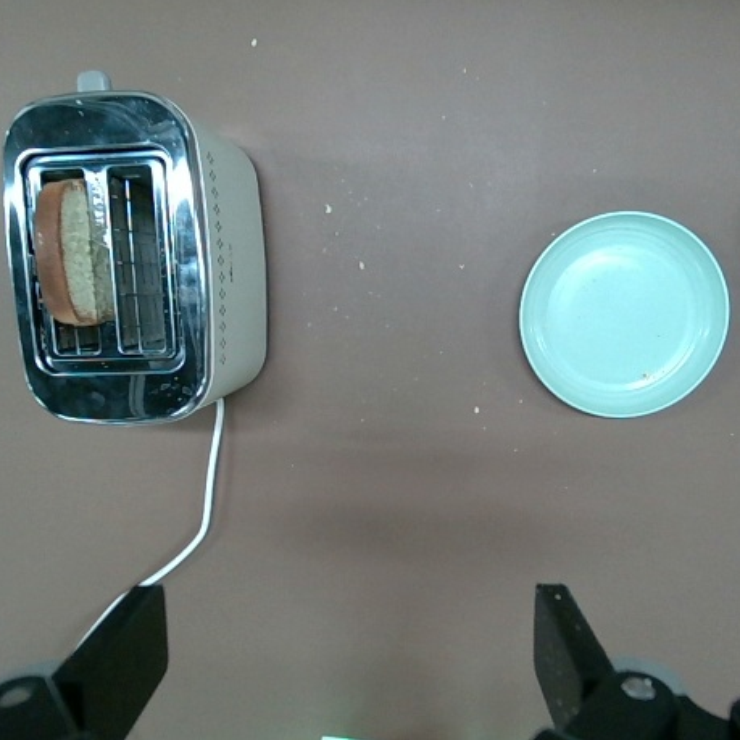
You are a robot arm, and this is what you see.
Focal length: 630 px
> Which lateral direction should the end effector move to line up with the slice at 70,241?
left
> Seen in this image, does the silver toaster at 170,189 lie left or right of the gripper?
left
